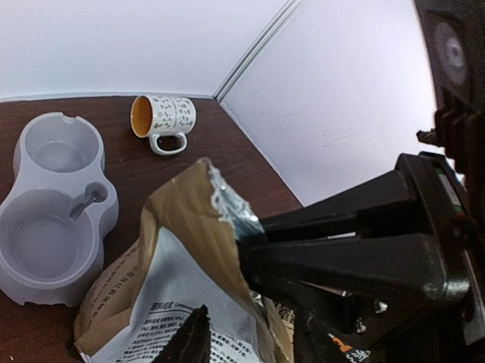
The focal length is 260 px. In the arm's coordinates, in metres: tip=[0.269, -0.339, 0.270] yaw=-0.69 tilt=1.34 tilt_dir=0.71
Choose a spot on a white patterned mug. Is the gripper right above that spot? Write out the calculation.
White patterned mug: at (159, 116)
Where the gripper would land: (252, 321)
Offset right in the image: about -0.090 m
Offset up in the image: about 0.396 m
Image right, in the arm's axes = (cos(yaw), sin(yaw)) = (cos(-0.69), sin(-0.69)) = (0.771, -0.637)
Image up, in the arm's axes = (-sin(yaw), cos(yaw)) = (0.637, 0.771)
Move = offset right * image right + offset up * image up = -0.090 * (0.771, -0.637) + 0.396 * (0.637, 0.771) = (0.183, 0.363) m
New position = tip + move = (0.269, -0.339) + (0.183, 0.363) = (0.452, 0.024) m
Length of the move = sqrt(0.183^2 + 0.363^2) = 0.407 m
Lined up (within 0.02 m)? 0.407 >= 0.02, so no
